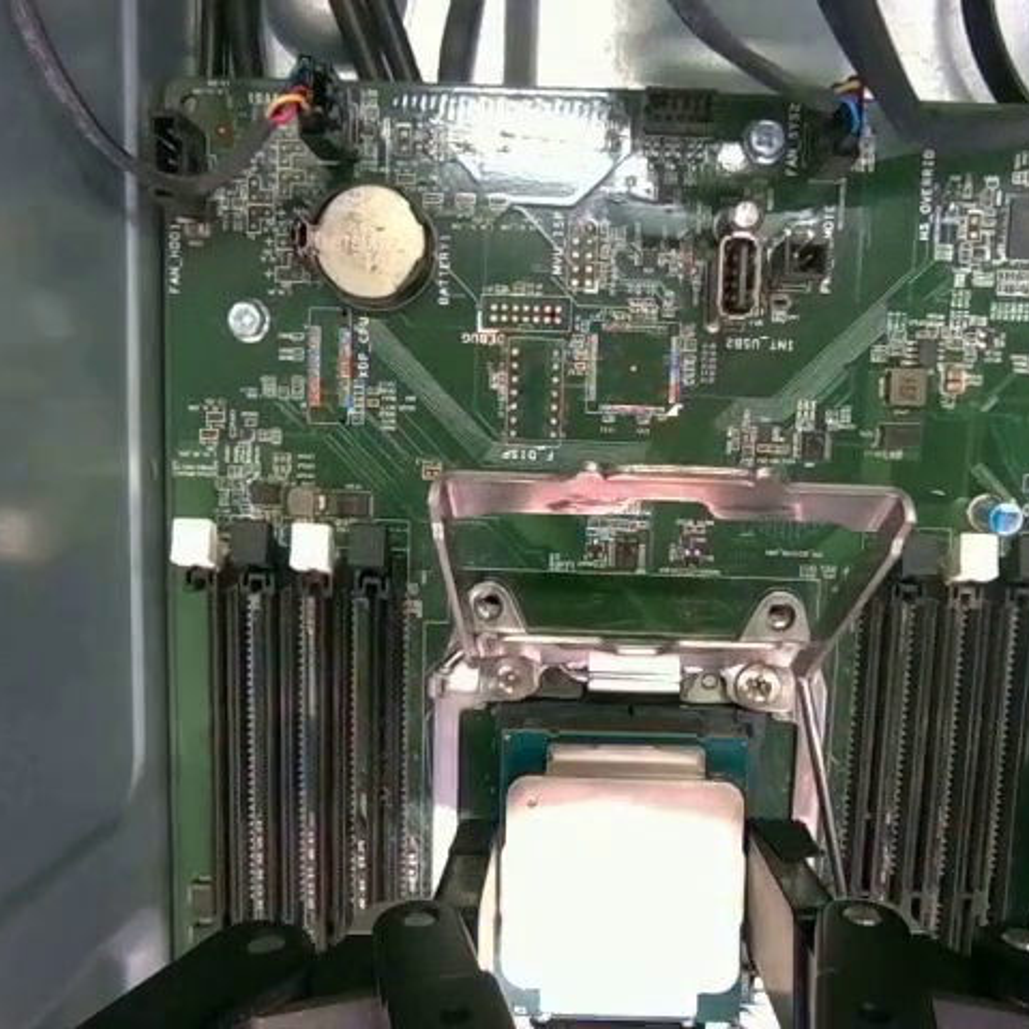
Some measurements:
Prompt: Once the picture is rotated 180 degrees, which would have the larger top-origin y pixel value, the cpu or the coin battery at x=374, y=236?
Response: the coin battery

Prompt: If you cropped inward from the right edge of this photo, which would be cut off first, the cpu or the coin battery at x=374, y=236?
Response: the cpu

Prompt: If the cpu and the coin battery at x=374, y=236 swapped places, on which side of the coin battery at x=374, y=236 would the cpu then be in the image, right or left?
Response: left

